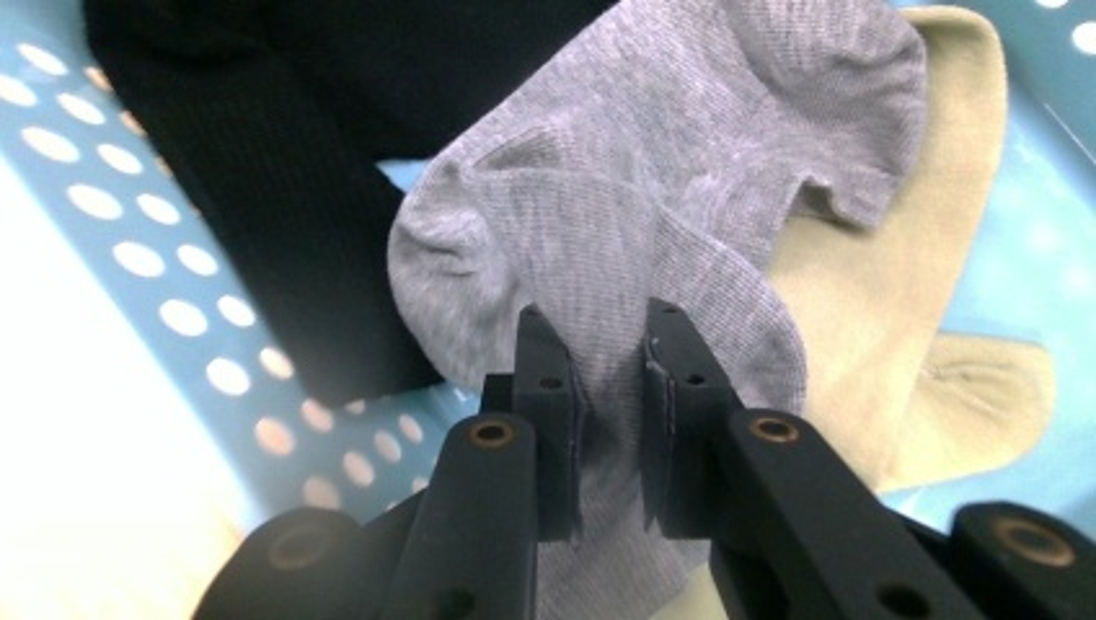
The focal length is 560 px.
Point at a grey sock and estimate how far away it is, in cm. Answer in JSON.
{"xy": [719, 112], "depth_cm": 14.1}
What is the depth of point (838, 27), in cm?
12.3
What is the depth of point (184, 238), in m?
0.126
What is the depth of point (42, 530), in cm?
19.6
